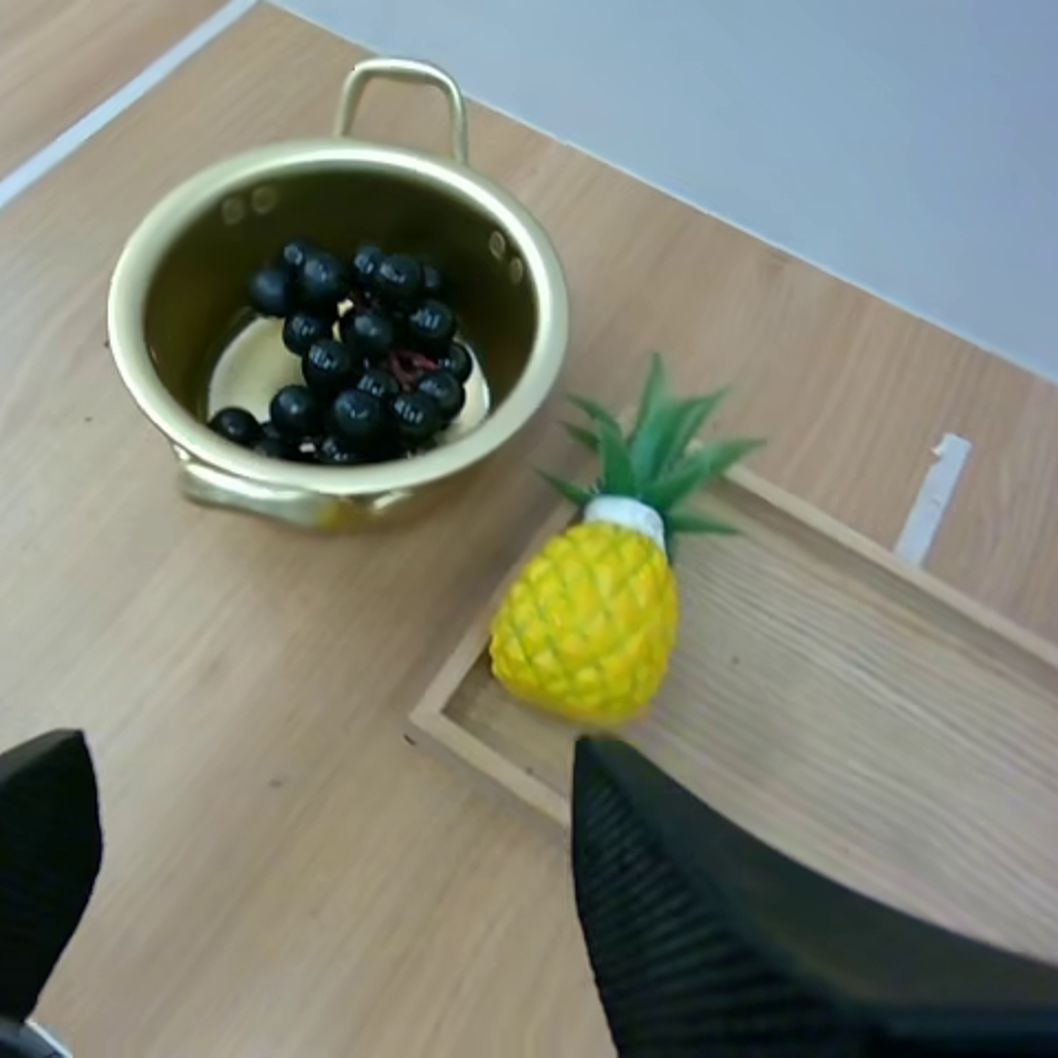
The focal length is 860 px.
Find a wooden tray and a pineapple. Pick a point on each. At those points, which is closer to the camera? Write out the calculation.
Wooden tray: at (902, 739), depth ~ 31.0 cm
Pineapple: at (585, 627), depth ~ 26.2 cm
Compare the depths: 26.2 < 31.0
Answer: pineapple
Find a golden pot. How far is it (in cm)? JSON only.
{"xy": [192, 351], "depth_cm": 35.5}
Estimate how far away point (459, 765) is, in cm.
29.5
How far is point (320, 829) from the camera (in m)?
0.295
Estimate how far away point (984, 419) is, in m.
0.386
